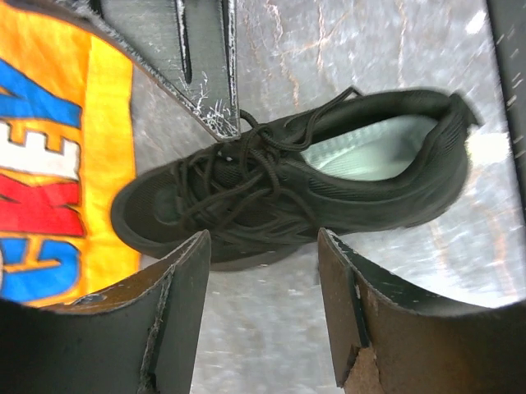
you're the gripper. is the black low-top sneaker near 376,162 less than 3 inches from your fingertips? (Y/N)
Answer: N
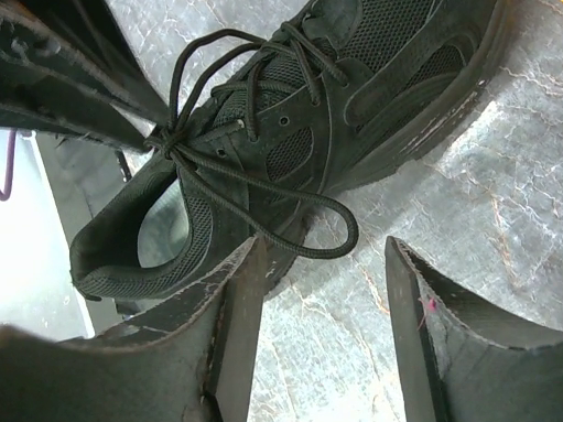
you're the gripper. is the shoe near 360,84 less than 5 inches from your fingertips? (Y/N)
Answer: Y
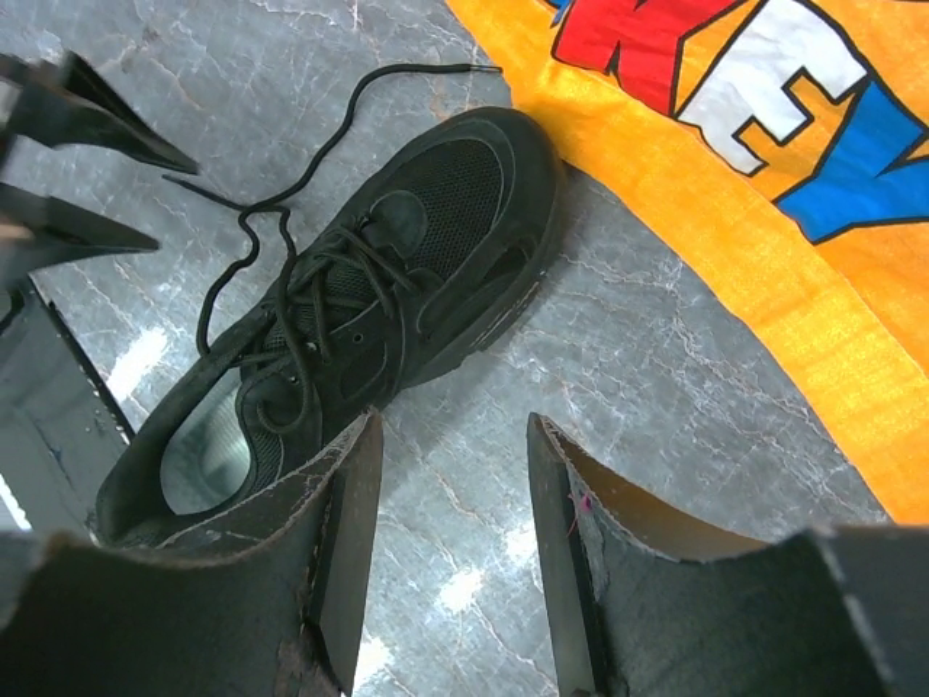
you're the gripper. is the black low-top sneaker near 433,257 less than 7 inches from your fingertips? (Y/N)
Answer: Y
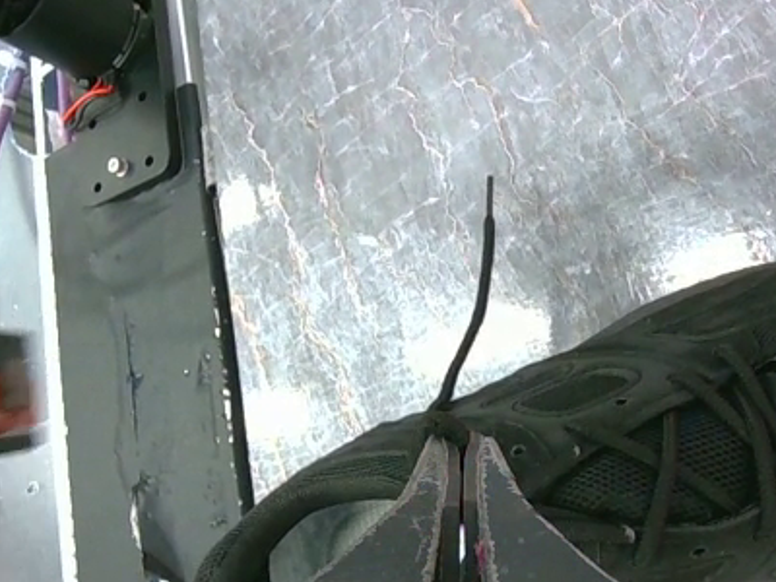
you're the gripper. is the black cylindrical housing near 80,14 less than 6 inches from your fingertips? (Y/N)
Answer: N
